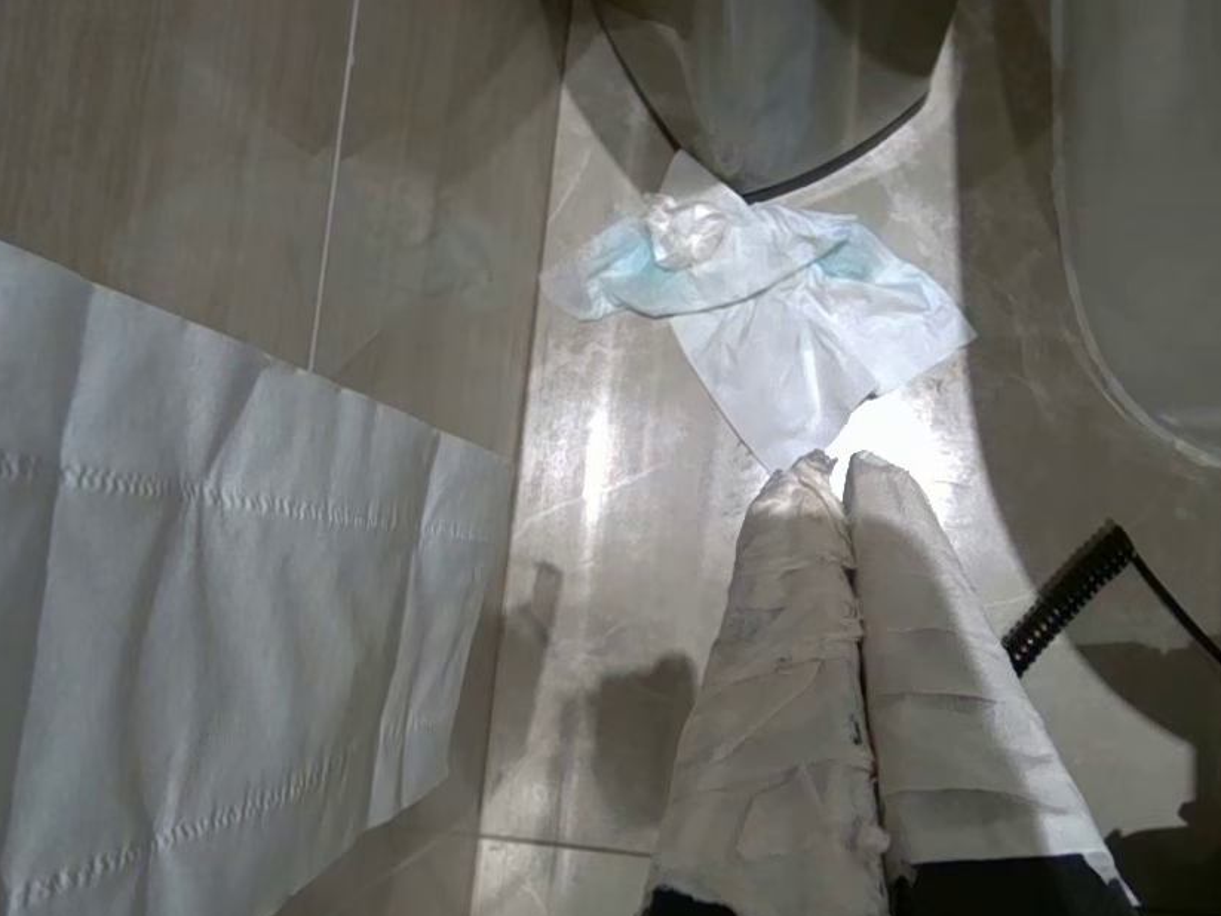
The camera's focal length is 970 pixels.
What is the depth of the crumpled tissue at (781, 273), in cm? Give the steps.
True span ≈ 14.0 cm
Opposite edges: (700, 381), (829, 212)
Apparent span = sqrt((829 - 700)^2 + (381 - 212)^2) = 213 px
Depth = focal length * true span / apparent span = 970 * 14.0 / 213 = 63.8 cm
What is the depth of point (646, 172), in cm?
65.2
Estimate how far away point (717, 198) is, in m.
0.623
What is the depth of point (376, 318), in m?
0.408
